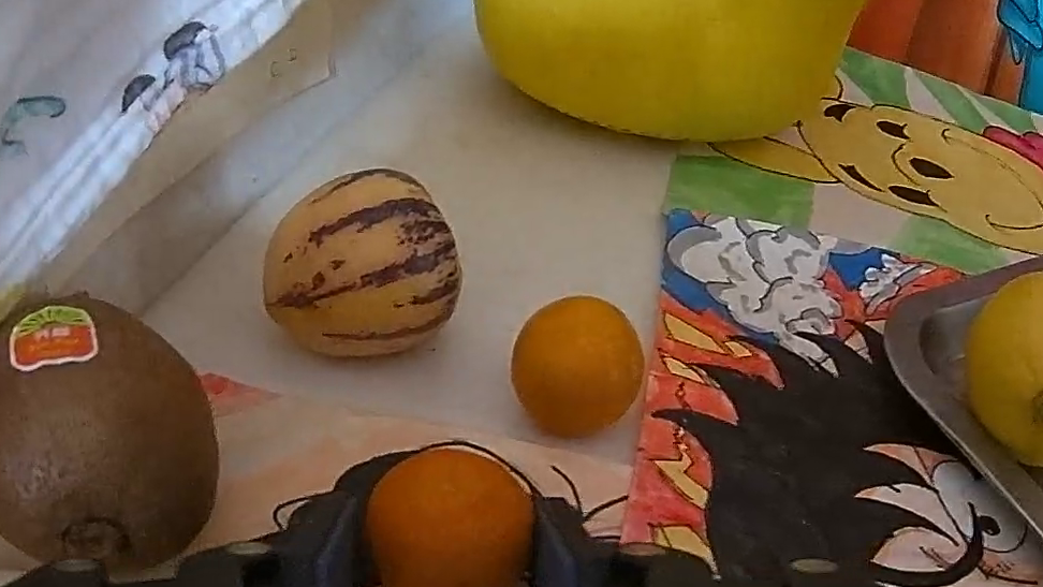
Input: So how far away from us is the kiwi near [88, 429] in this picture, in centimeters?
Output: 13.6 cm
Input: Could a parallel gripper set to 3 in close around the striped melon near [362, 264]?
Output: yes
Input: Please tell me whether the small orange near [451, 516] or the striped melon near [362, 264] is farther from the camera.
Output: the striped melon
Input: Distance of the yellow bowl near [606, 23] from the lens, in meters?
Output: 0.278 m
